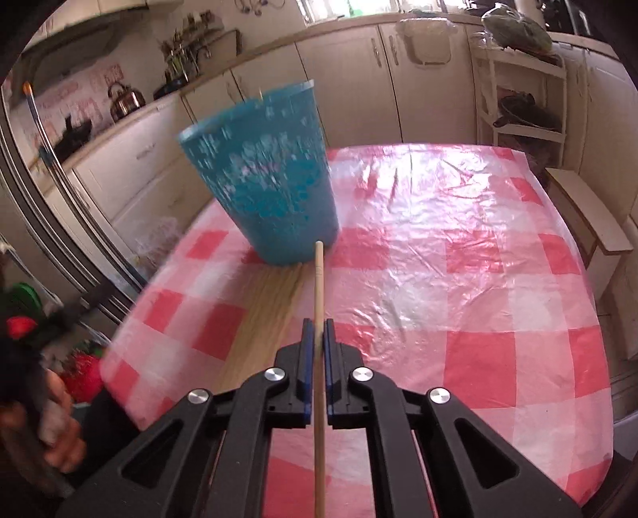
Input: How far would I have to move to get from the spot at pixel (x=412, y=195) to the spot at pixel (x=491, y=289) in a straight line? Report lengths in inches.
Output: 6.1 inches
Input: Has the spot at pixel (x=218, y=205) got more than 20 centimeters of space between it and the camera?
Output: yes
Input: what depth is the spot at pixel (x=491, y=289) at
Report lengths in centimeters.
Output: 16.5 centimeters
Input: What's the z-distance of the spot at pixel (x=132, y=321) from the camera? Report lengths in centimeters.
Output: 25.6 centimeters
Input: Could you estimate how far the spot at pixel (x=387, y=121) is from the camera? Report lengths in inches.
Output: 37.8 inches
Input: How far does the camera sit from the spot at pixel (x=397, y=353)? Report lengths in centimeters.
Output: 16.0 centimeters
